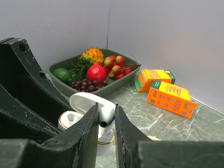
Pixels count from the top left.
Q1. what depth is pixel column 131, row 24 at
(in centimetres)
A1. ~83.6 centimetres

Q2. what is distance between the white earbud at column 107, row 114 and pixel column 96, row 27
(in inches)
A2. ~31.9 inches

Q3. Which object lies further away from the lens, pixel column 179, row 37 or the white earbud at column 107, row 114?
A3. pixel column 179, row 37

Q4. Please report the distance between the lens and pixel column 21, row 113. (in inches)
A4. ~5.6 inches

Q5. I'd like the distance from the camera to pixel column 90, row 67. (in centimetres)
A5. ~69.2 centimetres

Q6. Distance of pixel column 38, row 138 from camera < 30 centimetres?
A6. yes

